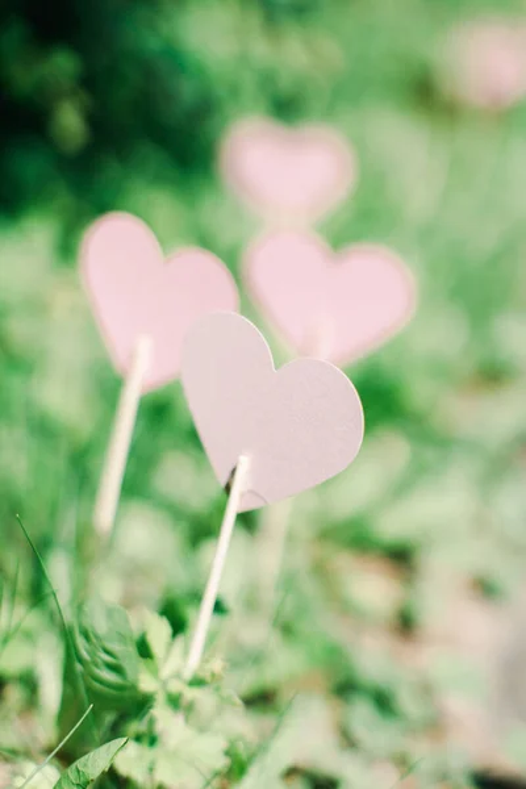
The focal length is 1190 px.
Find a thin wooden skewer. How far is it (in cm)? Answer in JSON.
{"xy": [217, 568], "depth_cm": 44.7}
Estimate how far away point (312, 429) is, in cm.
44.8
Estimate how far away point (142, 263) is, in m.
0.528
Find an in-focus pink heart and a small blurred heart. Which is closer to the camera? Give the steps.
In-focus pink heart: at (268, 410), depth ≈ 45.3 cm
Small blurred heart: at (149, 292), depth ≈ 52.7 cm
Depths: 45.3 < 52.7
Closer to the camera: in-focus pink heart
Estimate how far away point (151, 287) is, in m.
0.527
